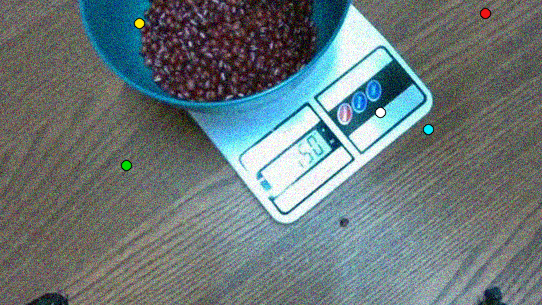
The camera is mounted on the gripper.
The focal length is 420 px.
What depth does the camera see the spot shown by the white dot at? 0.313 meters.
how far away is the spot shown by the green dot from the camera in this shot 0.335 meters.
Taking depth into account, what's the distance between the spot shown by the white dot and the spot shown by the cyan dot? 0.043 meters.
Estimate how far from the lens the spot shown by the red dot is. 0.345 meters.
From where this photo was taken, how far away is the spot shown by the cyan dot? 0.324 meters.
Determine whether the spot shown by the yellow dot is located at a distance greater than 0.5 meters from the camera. No.
